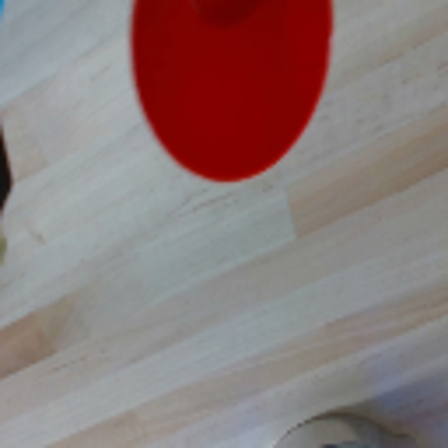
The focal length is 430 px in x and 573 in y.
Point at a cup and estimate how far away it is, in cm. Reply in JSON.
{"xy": [232, 78], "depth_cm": 21.3}
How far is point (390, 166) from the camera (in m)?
0.28
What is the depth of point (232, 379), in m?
0.37
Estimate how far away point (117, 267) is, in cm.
30.8
